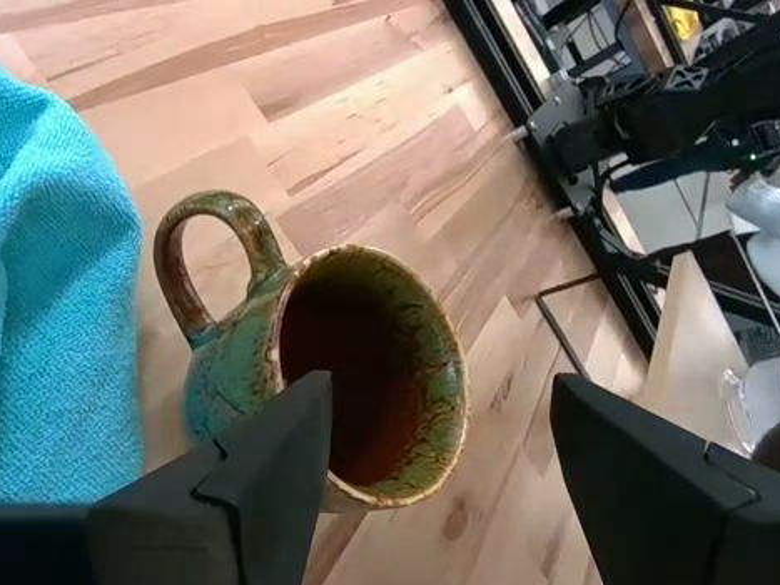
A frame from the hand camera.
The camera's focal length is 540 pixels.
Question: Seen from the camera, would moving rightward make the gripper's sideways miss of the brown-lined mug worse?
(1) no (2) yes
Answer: (2) yes

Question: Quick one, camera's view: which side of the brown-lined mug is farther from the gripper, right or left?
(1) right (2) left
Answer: (2) left

